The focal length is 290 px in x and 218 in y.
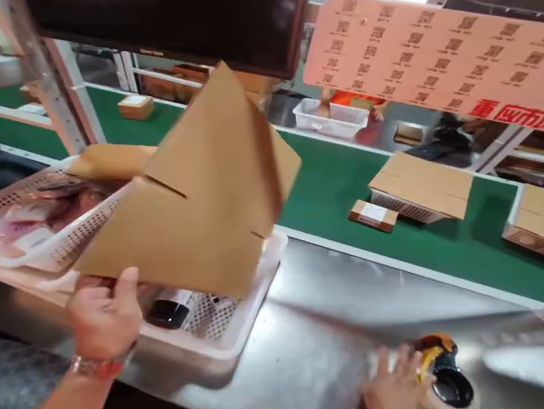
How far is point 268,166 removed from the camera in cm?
56.0

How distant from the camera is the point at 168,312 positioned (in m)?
0.681

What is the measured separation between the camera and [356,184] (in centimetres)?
129.7

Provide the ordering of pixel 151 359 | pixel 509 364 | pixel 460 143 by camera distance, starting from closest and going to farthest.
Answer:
pixel 151 359, pixel 509 364, pixel 460 143

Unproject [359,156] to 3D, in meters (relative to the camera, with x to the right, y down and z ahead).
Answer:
(0.400, -0.293, 1.328)

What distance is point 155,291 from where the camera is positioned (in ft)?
2.237

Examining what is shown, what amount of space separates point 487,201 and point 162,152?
1470 millimetres

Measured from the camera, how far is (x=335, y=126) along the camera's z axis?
1610 millimetres

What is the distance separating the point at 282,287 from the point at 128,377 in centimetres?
42.6

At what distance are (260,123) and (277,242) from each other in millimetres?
434

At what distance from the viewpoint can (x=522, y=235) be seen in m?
1.083

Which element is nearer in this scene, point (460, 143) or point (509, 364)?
point (509, 364)

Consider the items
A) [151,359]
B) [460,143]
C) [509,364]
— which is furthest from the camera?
[460,143]

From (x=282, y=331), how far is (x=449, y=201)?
0.829 metres

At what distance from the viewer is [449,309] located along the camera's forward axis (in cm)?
86.6

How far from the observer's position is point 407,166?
1.262 meters

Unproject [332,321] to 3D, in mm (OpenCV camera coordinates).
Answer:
(163, 412, 809)

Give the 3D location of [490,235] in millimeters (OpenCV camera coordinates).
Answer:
(868, 159, 1176)

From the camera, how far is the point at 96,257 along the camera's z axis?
31.8 centimetres

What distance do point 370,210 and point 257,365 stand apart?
71.0 centimetres

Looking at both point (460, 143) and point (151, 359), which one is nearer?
point (151, 359)

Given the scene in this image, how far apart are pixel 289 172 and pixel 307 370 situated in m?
0.580
